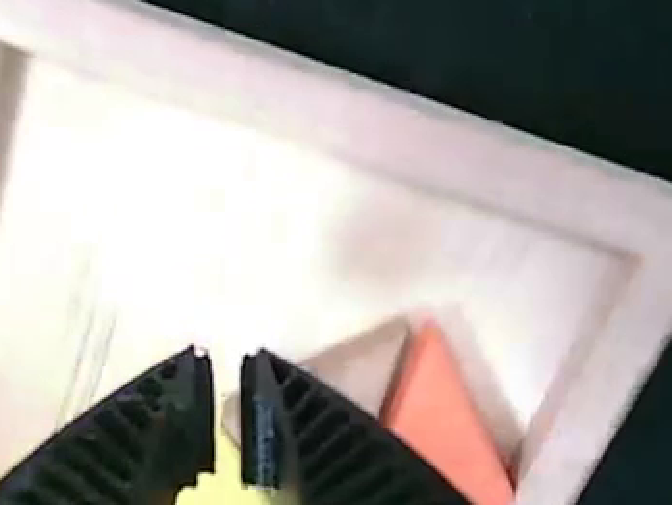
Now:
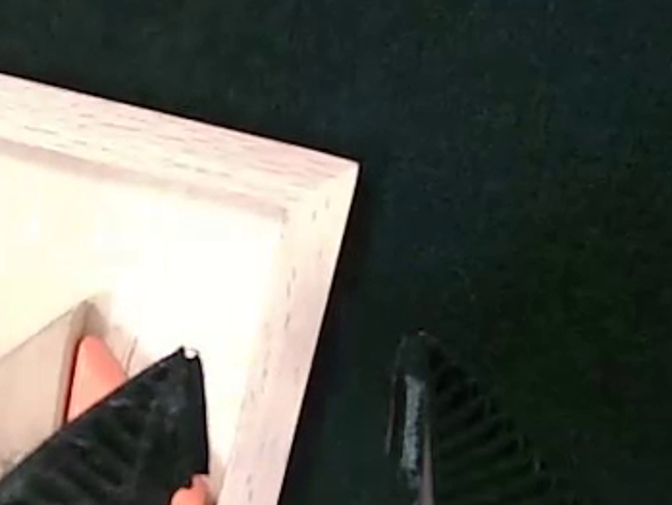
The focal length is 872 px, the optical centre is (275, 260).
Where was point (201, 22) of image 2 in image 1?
[579, 56]
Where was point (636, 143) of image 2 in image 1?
out of view
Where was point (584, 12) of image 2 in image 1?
out of view
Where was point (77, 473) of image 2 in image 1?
on the gripper
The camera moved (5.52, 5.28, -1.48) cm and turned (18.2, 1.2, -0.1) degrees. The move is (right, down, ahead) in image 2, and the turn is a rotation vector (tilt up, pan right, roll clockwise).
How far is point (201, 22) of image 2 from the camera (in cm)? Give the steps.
Same point in image 1: (579, 56)
Lens distortion: small
With the camera's turn undone = (579, 56) rotated by (-18.2, -1.2, 0.1) degrees = (552, 338)
Shift in x = 552 - 201 = 351 px
Pixels from centre = 552 - 275 = 277 px
Depth = (focal length · move right - pixels from centre · move ahead) / shift = (872 · 5.52 - 277 · (-1.48)) / 351 = (4813.44 - (-409.96)) / 351 = 5223.4 / 351 = 14.9 cm
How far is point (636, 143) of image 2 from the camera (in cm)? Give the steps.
Same point in image 1: out of view, so can't triangulate
Depth ≈ 14.9 cm
